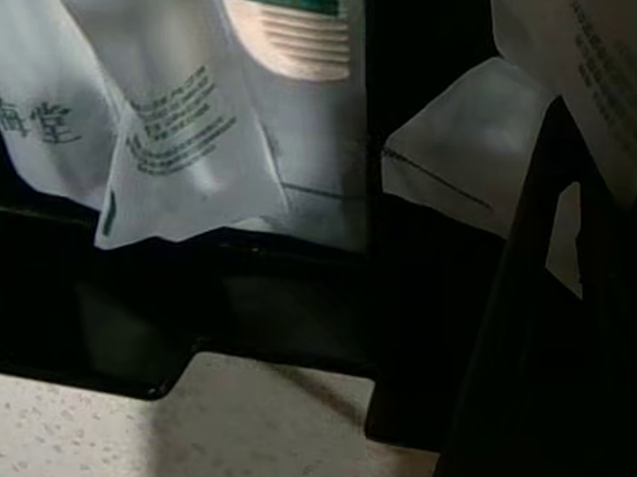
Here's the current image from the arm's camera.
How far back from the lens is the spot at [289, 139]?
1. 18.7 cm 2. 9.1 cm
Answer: 1.
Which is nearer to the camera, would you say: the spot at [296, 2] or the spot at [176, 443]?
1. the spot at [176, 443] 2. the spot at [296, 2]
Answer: 2.
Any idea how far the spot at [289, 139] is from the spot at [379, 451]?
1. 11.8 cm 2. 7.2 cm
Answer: 1.
